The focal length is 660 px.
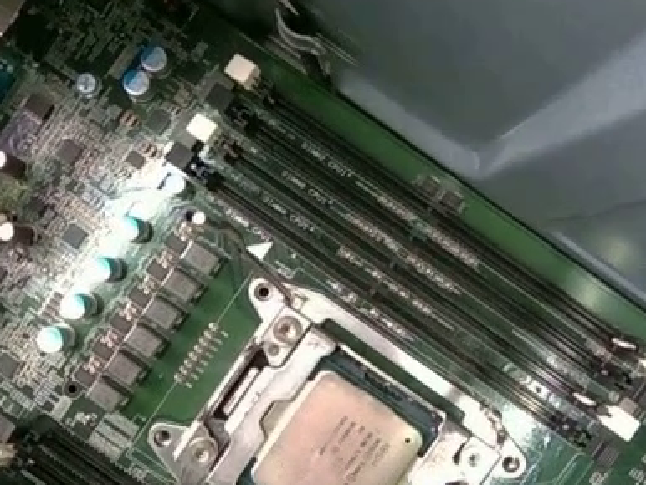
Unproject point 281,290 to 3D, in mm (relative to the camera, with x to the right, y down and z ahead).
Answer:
(-12, 14, 195)

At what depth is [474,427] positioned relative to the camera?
0.21 m

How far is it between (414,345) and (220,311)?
0.06 meters

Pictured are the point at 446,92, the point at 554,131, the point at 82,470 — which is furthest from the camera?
the point at 82,470

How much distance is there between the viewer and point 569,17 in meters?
0.10

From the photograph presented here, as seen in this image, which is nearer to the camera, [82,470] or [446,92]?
[446,92]

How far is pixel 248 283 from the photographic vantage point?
8.16 inches

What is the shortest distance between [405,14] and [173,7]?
94mm

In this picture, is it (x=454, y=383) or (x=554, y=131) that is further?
(x=454, y=383)

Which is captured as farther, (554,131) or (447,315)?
(447,315)

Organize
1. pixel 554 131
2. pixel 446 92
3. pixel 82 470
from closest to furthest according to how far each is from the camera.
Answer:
1. pixel 554 131
2. pixel 446 92
3. pixel 82 470

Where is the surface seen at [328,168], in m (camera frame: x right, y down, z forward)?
(0.002, -0.023, 0.207)

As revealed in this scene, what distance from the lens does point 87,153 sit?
0.21m

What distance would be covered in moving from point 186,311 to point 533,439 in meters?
0.12

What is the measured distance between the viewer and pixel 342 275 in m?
0.21

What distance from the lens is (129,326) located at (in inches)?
8.07

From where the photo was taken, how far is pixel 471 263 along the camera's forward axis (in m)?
0.21

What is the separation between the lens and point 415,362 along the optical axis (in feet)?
0.68

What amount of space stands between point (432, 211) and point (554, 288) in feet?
0.15

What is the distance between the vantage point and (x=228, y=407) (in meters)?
0.20

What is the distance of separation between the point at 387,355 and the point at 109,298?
0.09 meters

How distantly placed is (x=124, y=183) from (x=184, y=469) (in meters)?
0.09

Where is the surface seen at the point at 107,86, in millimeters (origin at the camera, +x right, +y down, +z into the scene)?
(-68, -49, 209)
